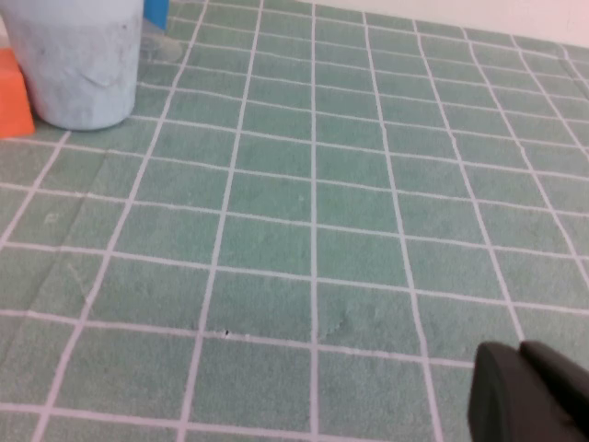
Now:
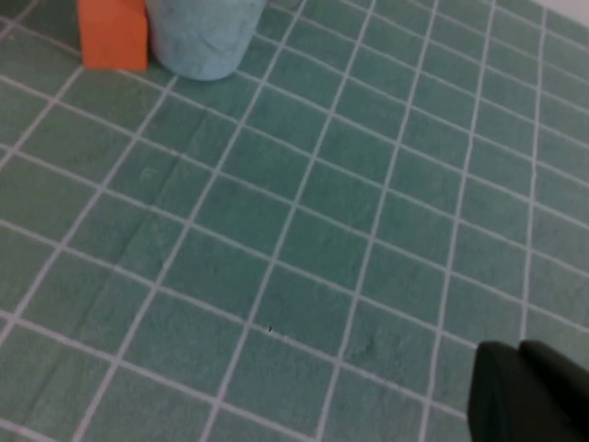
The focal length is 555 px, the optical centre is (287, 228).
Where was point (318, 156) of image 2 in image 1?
[236, 167]
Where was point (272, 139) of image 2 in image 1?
[183, 163]
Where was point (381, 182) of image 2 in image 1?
[308, 176]
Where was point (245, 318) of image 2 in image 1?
[194, 329]
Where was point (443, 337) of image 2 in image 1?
[418, 295]
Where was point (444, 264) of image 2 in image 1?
[396, 231]
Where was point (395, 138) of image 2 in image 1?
[309, 139]
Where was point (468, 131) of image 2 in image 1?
[378, 120]
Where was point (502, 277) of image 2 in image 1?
[458, 229]
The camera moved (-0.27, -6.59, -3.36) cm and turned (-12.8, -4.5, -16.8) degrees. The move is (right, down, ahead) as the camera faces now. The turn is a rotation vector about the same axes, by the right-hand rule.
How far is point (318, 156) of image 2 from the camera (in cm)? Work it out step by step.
In image 1: (236, 167)
Lens distortion: small
Without the rotation = (236, 167) rotated by (12.8, 4.5, 16.8) degrees = (317, 32)
Disparity in y = 32 - 156 = -124 px
Pixels from centre = 32 - 228 = -196 px
Depth = (focal length × move down - pixels from centre × move ahead) / disparity = (555 × (-6.59) - (-196) × (-3.36)) / (-124) = (-3657.45 - 658.56) / (-124) = -4316.01 / (-124) = 34.8 cm
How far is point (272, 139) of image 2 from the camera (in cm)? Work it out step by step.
In image 1: (183, 163)
Lens distortion: small
Without the rotation = (183, 163) rotated by (12.8, 4.5, 16.8) degrees = (265, 12)
Disparity in y = 12 - 139 = -127 px
Pixels from centre = 12 - 228 = -216 px
Depth = (focal length × move down - pixels from centre × move ahead) / disparity = (555 × (-6.59) - (-216) × (-3.36)) / (-127) = (-3657.45 - 725.76) / (-127) = -4383.21 / (-127) = 34.5 cm
